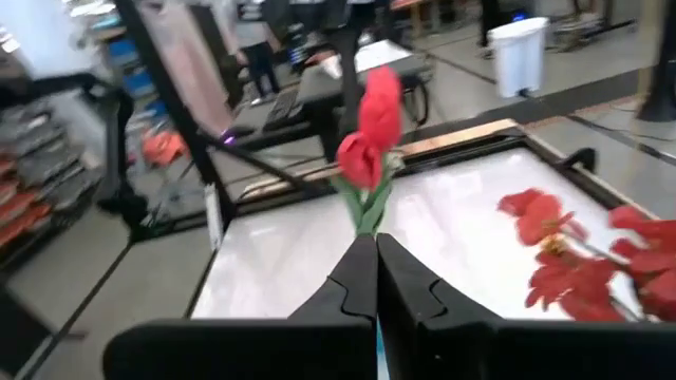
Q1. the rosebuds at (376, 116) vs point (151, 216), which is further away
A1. Point (151, 216)

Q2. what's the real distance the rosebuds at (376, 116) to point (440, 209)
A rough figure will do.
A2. 0.47 metres

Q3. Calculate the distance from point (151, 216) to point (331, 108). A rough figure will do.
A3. 0.65 metres

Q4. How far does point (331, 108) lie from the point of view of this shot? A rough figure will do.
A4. 1.17 metres

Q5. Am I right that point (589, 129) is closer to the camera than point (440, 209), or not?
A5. No

